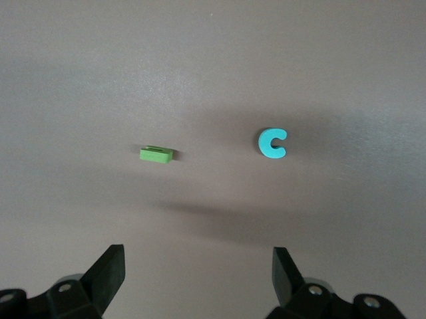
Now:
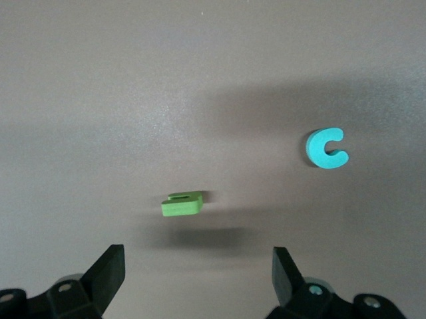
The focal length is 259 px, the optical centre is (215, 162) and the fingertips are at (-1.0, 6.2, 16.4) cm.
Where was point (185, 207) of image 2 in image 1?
[158, 156]
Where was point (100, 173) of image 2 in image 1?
[96, 114]
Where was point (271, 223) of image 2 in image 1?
[219, 187]
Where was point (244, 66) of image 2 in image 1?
[231, 65]
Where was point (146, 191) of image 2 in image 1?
[129, 138]
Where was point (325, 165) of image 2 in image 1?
[268, 155]
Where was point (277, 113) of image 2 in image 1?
[245, 107]
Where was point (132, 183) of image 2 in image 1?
[120, 129]
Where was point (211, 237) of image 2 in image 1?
[171, 186]
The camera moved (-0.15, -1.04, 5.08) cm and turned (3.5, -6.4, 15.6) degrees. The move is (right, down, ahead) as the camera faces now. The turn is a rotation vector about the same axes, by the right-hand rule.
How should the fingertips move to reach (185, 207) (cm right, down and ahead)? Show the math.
Match in image 1: (158, 156)
Lens distortion: small
Without the rotation = (158, 156) rotated by (-3.5, 6.4, -15.6) degrees = (190, 183)
Parallax in y = 183 − 207 = -24 px
Pixels from centre = 183 − 162 = 21 px
Depth = (focal length × move down − pixels from centre × move ahead) ÷ parallax = (259 × (-1.04) − 21 × 5.08) ÷ (-24) = (-269.36 − 106.68) ÷ (-24) = -376.04 ÷ (-24) = 15.7 cm
Right of the camera = (x − centre x) × depth ÷ focal length = (185 − 215) × 15.7 ÷ 259 = -1.8 cm
Down from the camera = (y − centre y) × depth ÷ focal length = (207 − 162) × 15.7 ÷ 259 = 2.7 cm
From the fingertips = (right, down, depth) − fingertips = (-1.8, 2.7, 15.7) − (-1.0, 6.2, 16.4) = (-0.8, -3.5, -0.7) cm
Between the fingers? no
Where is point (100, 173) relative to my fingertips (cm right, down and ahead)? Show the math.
Match in image 1: (96, 114)
Lens distortion: small
Without the rotation = (96, 114) rotated by (-3.5, 6.4, -15.6) degrees = (124, 160)
Parallax in x = 124 − 100 = 24 px
Pixels from centre = 124 − 215 = -91 px
Depth = (focal length × move right − pixels from centre × move ahead) ÷ parallax = (259 × (-0.15) − (-91) × 5.08) ÷ 24 = (-38.85 − (-462.28)) ÷ 24 = 423.43 ÷ 24 = 17.6 cm
Right of the camera = (x − centre x) × depth ÷ focal length = (100 − 215) × 17.6 ÷ 259 = -7.8 cm
Down from the camera = (y − centre y) × depth ÷ focal length = (173 − 162) × 17.6 ÷ 259 = 0.7 cm
From the fingertips = (right, down, depth) − fingertips = (-7.8, 0.7, 17.6) − (-1.0, 6.2, 16.4) = (-6.8, -5.5, 1.2) cm
Between the fingers? no
